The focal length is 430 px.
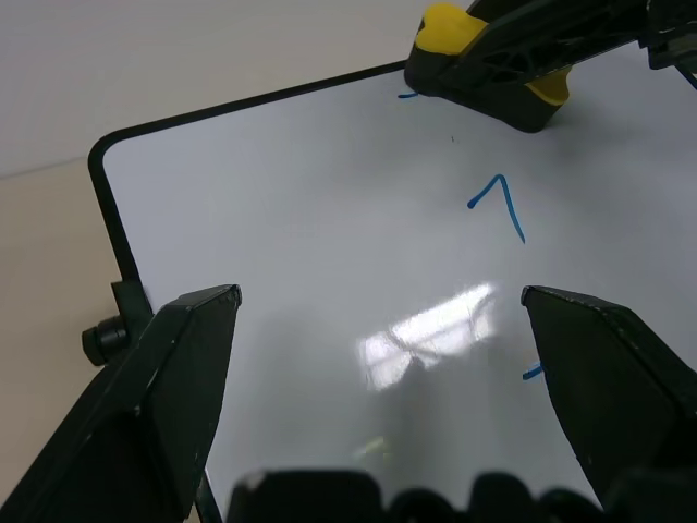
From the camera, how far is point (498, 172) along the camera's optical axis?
0.193 m

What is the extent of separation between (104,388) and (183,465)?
0.020m

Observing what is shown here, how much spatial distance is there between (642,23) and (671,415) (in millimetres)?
130

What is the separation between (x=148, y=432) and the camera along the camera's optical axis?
6.1cm

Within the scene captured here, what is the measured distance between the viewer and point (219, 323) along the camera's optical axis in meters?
0.090

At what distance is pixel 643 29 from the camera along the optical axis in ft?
0.442

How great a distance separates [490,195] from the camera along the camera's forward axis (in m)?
0.188

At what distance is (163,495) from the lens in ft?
0.220

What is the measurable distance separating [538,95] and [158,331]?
0.180m

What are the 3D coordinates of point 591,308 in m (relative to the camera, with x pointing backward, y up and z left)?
(-0.078, -0.008, -0.045)

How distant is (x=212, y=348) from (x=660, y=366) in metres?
0.078

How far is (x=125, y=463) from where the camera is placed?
6.1 cm

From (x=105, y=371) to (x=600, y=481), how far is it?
0.086m

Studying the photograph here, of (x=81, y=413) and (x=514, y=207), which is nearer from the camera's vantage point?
(x=81, y=413)

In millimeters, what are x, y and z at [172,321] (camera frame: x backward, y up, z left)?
(-72, -10, 30)

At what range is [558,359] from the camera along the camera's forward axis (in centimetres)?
9.2

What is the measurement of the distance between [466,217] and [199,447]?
0.140 meters

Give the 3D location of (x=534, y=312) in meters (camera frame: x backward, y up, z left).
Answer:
(-0.105, -0.012, -0.046)

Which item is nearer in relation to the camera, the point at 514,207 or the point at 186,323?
the point at 186,323

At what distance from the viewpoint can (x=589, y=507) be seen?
66 millimetres
